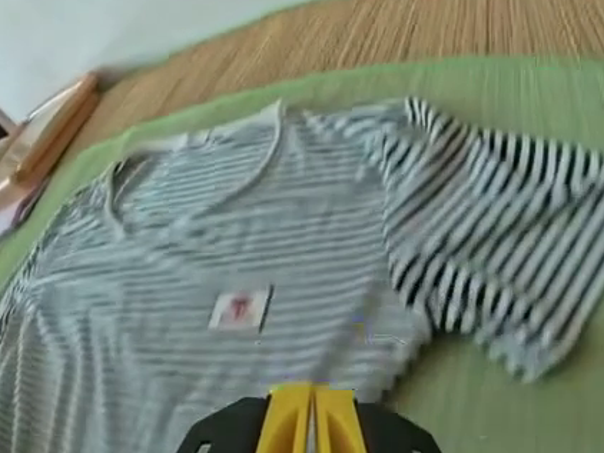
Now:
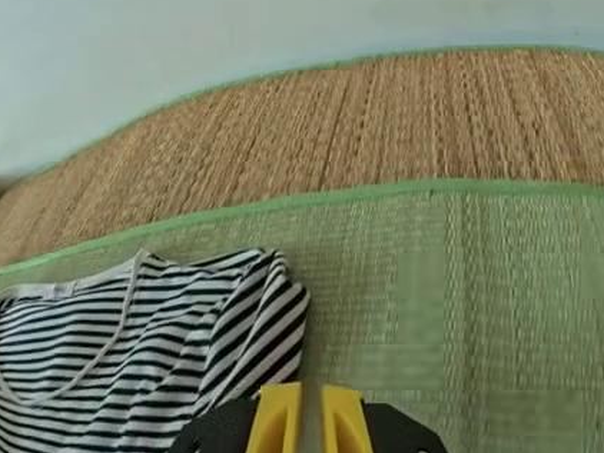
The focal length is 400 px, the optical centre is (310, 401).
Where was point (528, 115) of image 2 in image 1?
out of view
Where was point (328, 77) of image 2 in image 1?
out of view
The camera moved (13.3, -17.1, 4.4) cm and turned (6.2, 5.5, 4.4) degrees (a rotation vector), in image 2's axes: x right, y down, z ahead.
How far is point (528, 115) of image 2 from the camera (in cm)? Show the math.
Match in image 1: out of view, so can't triangulate
Depth by eye ≈ 31.2 cm
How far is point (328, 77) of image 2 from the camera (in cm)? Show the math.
Match in image 1: out of view, so can't triangulate
Depth by eye ≈ 43.7 cm
